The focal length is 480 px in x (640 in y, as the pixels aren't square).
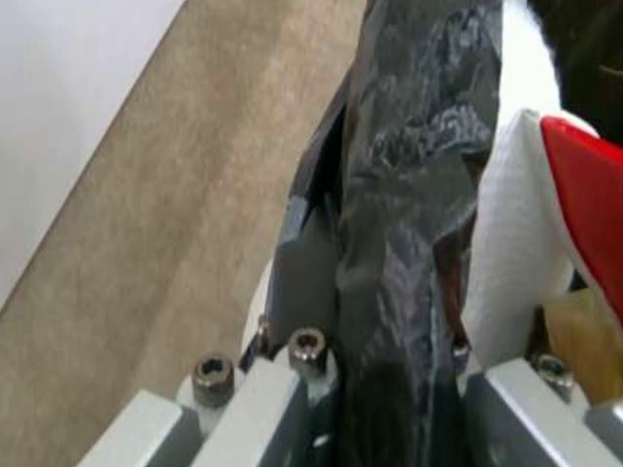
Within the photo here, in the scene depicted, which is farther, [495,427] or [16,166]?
[16,166]

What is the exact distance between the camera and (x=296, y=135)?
2.063 feet

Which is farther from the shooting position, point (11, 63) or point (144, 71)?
point (144, 71)

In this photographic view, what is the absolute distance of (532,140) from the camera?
139 millimetres

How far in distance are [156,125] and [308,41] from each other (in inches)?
9.78

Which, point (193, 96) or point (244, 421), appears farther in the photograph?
point (193, 96)

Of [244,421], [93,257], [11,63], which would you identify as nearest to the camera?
[244,421]

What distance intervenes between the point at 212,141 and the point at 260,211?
0.313 ft

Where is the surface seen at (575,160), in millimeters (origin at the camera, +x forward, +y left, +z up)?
(127, -70, 14)

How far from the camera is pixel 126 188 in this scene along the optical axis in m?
0.545

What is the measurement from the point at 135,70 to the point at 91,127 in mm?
90

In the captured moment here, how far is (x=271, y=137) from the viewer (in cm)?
61.8

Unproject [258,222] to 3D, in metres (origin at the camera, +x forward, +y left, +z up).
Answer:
(0.565, 0.063, 0.010)

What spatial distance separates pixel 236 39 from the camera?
2.204ft

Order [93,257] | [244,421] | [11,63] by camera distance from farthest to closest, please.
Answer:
[93,257], [11,63], [244,421]

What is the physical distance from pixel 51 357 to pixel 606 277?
47.8 centimetres

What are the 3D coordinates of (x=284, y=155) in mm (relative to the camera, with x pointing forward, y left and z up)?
(612, 35, 75)

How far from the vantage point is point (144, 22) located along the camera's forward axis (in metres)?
0.562

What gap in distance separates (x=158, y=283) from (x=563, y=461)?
486mm

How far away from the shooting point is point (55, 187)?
1.620 feet

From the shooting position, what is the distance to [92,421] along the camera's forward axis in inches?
17.64

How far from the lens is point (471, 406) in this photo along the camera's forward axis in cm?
9.0

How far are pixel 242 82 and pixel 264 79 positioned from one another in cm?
3.2
